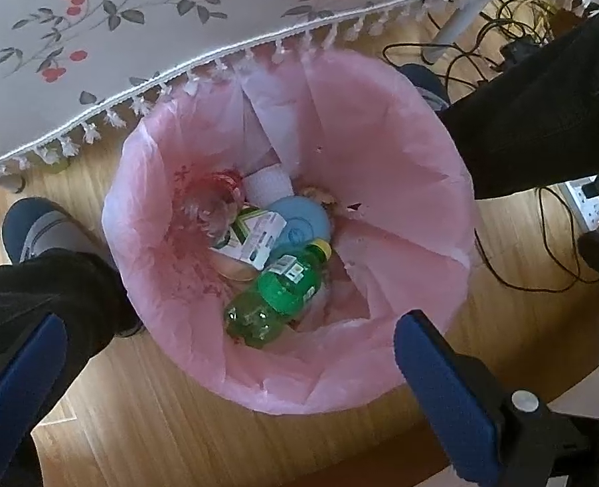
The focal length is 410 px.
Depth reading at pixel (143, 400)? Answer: 54.0 cm
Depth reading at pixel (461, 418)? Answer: 7.9 cm
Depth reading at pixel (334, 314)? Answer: 46.5 cm
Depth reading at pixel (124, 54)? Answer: 20.9 cm
